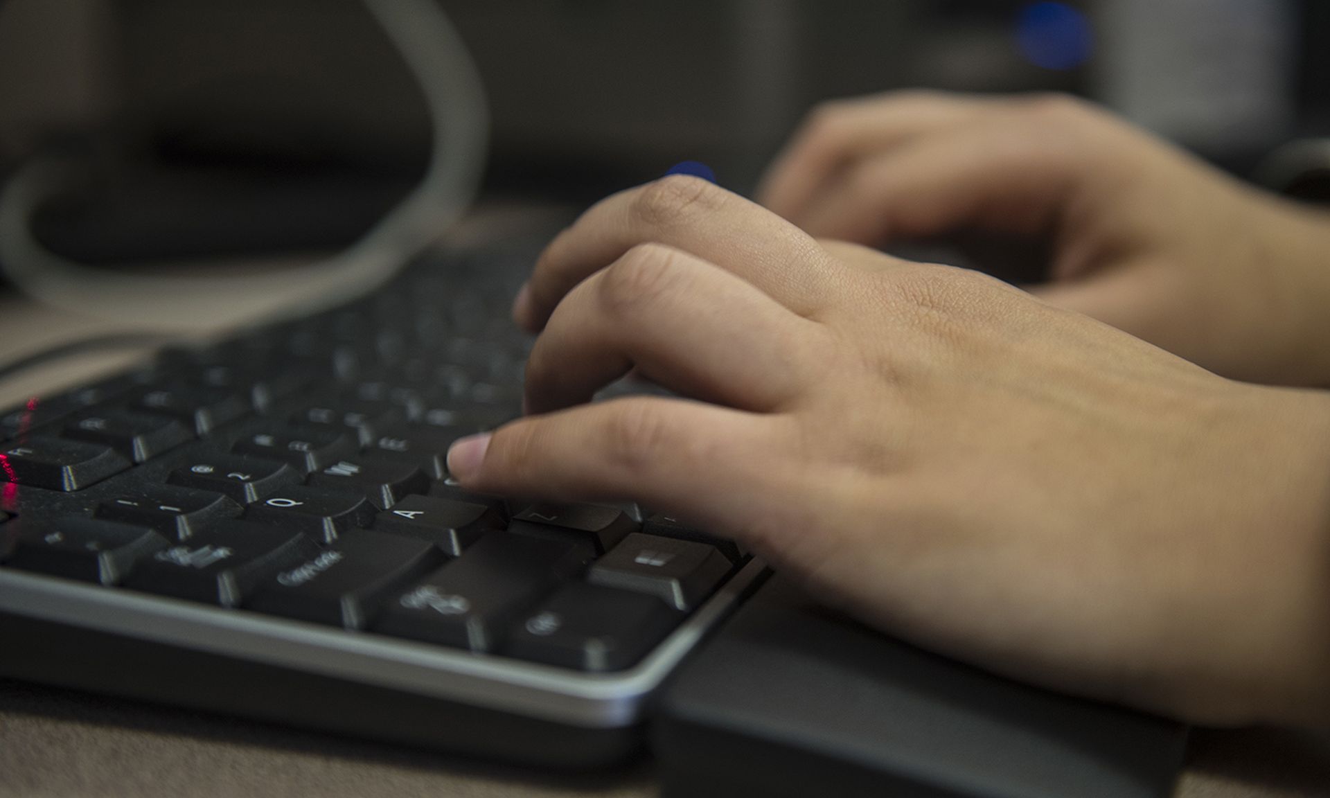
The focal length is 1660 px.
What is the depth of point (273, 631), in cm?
24.1
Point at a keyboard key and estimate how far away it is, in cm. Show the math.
Position in the image: (482, 591)
Opposite edges: (378, 631), (578, 548)
Size in pixels = √((578 − 378)² + (631 − 548)²) = 217 px
True size ≈ 3.2 cm
Distance from the camera = focal length × true size ÷ size in pixels = 1660 × 3.2 ÷ 217 = 24.5 cm
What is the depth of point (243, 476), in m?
0.285
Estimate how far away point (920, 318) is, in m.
0.284
